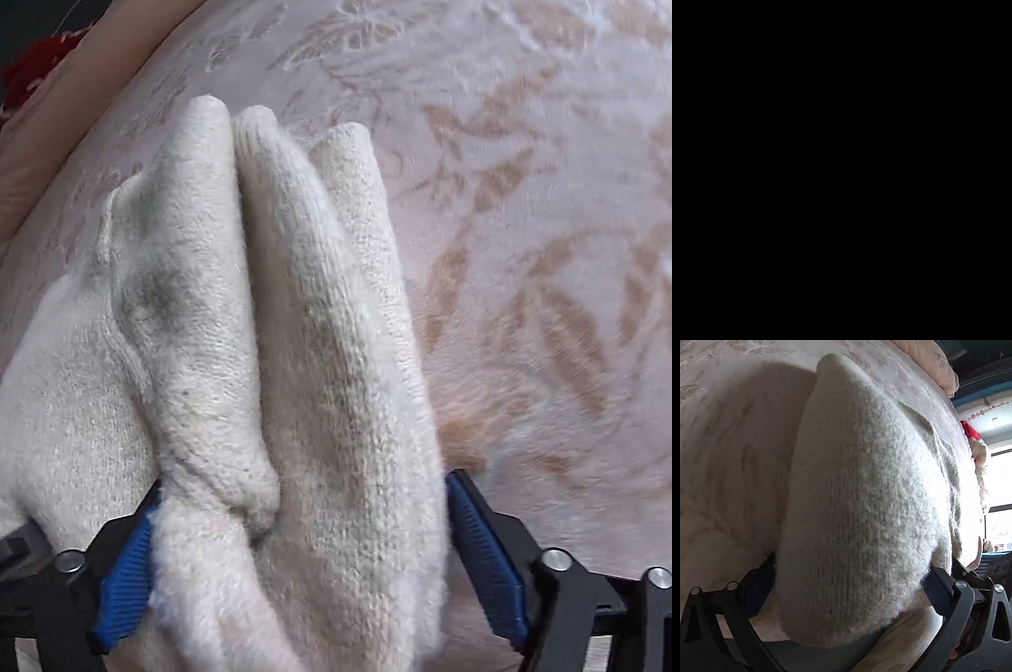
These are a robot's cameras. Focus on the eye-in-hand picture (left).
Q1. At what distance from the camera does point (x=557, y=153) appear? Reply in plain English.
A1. From where the picture was taken, point (x=557, y=153) is about 12.5 cm away.

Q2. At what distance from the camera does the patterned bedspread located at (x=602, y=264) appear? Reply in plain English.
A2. From where the picture was taken, the patterned bedspread located at (x=602, y=264) is about 10.5 cm away.

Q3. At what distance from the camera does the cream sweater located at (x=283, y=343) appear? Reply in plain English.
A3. From where the picture was taken, the cream sweater located at (x=283, y=343) is about 11.4 cm away.

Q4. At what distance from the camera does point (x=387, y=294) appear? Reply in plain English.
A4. From where the picture was taken, point (x=387, y=294) is about 12.5 cm away.

